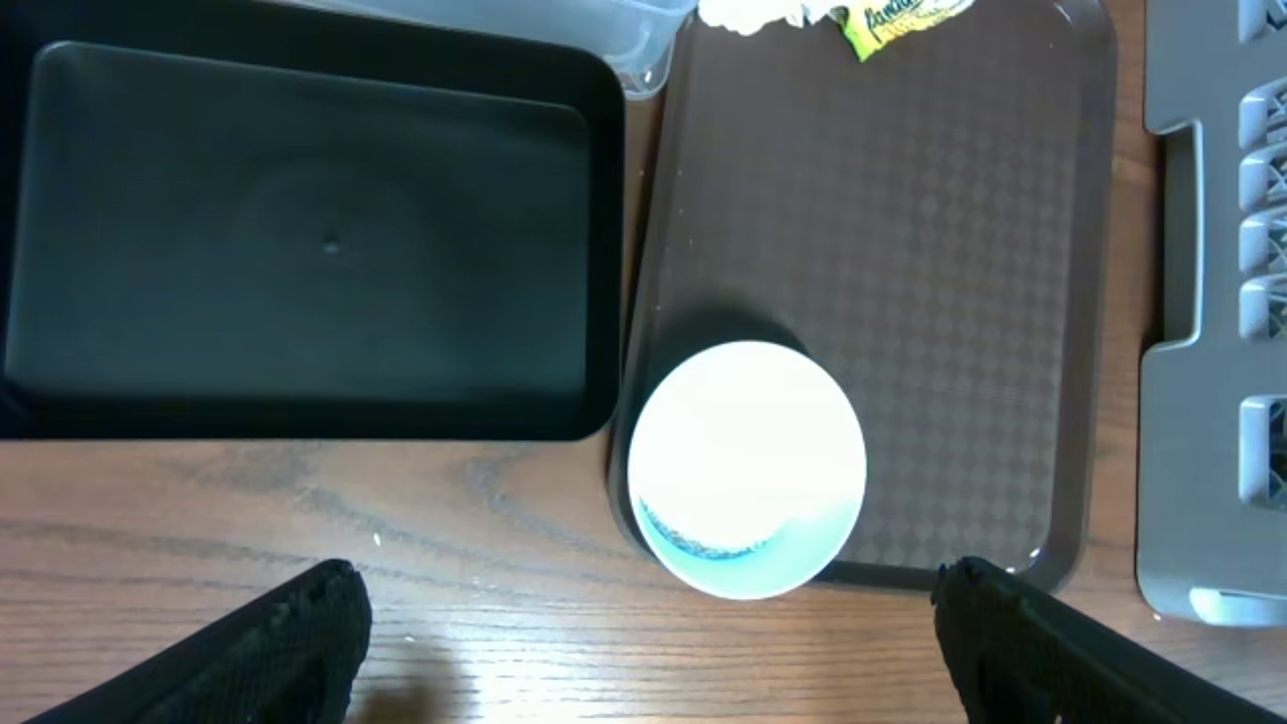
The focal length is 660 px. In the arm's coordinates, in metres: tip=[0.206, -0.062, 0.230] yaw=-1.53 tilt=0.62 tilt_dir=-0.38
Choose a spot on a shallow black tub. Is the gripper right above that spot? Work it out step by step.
Shallow black tub: at (304, 240)
Going straight down, the gripper lands at: (512, 477)
Offset right in the image ≈ -0.101 m
Offset up in the image ≈ 0.112 m
Image right, in the arm's axes = (cos(yaw), sin(yaw)) = (cos(-1.53), sin(-1.53)) = (0.041, -0.999)
Image up, in the arm's axes = (-sin(yaw), cos(yaw)) = (0.999, 0.041)
Move = offset right × image right + offset up × image up = -0.101 × (0.041, -0.999) + 0.112 × (0.999, 0.041) = (0.108, 0.105) m
Target = tip + move = (0.206, -0.062) + (0.108, 0.105) = (0.314, 0.043) m
Distance to move = √(0.108² + 0.105²) = 0.151 m
Lined up (within 0.02 m)? 0.151 ≥ 0.02, so no
